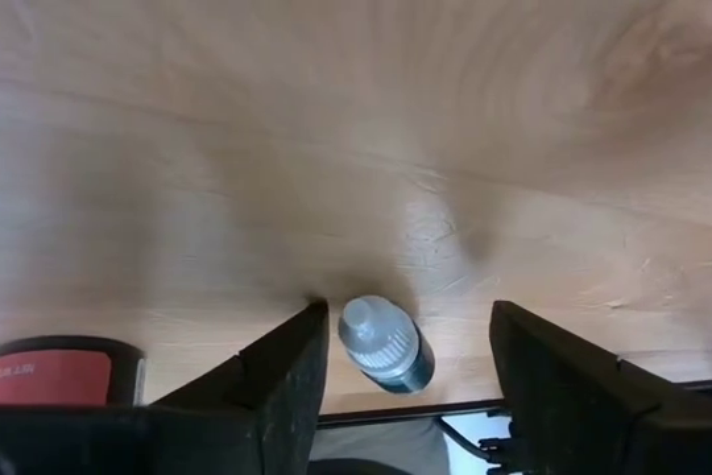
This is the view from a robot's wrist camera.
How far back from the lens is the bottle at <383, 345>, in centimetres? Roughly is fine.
9

